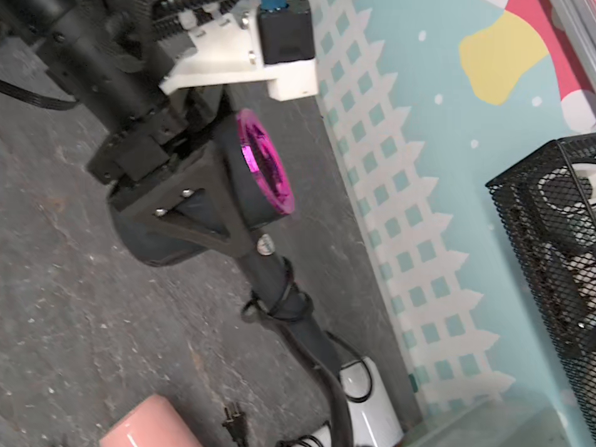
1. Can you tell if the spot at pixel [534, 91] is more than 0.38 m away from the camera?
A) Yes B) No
A)
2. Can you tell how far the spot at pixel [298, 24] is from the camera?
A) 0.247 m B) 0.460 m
A)
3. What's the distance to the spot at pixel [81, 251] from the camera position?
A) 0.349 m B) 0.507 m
B)
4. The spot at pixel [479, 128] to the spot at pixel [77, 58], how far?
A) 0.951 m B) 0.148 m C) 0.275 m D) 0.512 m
D)
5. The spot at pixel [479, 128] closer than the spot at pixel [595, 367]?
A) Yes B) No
B)
